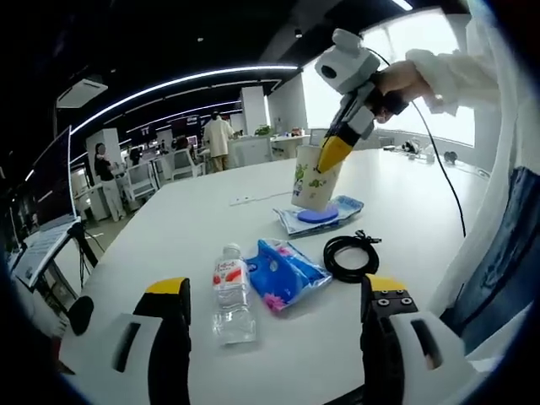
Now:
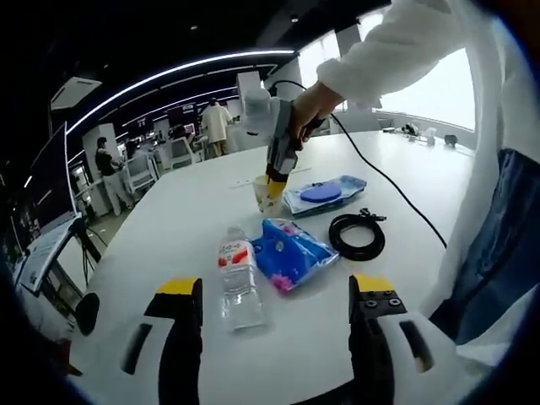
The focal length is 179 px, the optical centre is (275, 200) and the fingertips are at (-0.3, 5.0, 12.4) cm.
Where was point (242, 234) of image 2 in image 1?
[238, 253]
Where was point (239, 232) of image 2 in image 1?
[234, 251]
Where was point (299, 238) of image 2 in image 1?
[293, 259]
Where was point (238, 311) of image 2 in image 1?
[229, 327]
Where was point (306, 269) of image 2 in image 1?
[298, 290]
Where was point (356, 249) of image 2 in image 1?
[349, 271]
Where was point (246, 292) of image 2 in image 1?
[238, 310]
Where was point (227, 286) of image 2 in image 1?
[220, 303]
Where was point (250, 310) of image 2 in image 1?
[241, 327]
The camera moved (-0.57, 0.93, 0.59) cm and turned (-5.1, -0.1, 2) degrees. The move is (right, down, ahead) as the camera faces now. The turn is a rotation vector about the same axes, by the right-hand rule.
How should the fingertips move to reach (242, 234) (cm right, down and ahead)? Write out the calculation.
Same point in image 1: (238, 253)
Lens distortion: small
Corrected for the turn = (238, 253) rotated by (5.1, 0.1, -2) degrees = (241, 237)
Parallax in y = 237 - 234 = 3 px, too small to triangulate
Estimated depth: about 28.5 cm
Right of the camera = (x - centre x) * depth / focal length = (242 - 275) * 28.5 / 179 = -5.3 cm
Down from the camera = (y - centre y) * depth / focal length = (234 - 200) * 28.5 / 179 = 5.4 cm
From the fingertips = (right, down, depth) - fingertips = (-5.3, 5.4, 28.5) - (-0.3, 5.0, 12.4) = (-5.0, 0.4, 16.1) cm
If I closed now, would that point be between the fingertips? no
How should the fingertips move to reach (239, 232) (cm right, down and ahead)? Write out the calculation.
Same point in image 1: (234, 251)
Lens distortion: small
Corrected for the turn = (234, 251) rotated by (5.1, 0.1, -2) degrees = (237, 235)
Parallax in y = 235 - 232 = 3 px, too small to triangulate
Estimated depth: about 29.0 cm
Right of the camera: about -6.1 cm
Down from the camera: about 5.3 cm
From the fingertips = (right, down, depth) - fingertips = (-6.1, 5.3, 29.0) - (-0.3, 5.0, 12.4) = (-5.8, 0.3, 16.6) cm
If I closed now, would that point be between the fingertips? no
